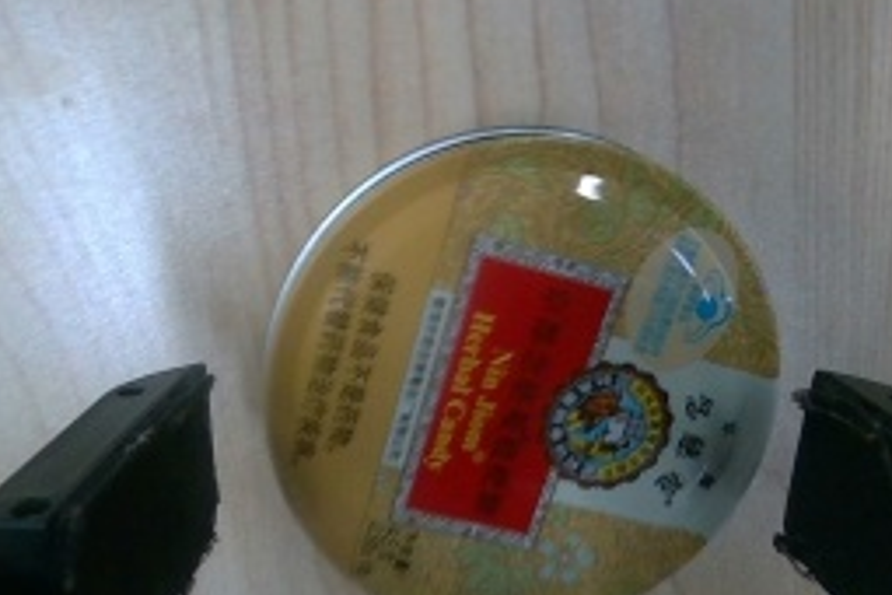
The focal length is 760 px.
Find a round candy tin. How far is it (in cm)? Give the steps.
Pixel: (522, 376)
Endpoints: (267, 379), (771, 379)
Span in the image = 771 - 267 = 504 px
Real span: about 6.9 cm
Distance from the camera = focal length * real span / span in the image = 760 * 6.9 / 504 = 10.4 cm
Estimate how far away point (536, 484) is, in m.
0.107
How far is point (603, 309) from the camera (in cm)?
9.9
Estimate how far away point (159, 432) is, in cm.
8.0
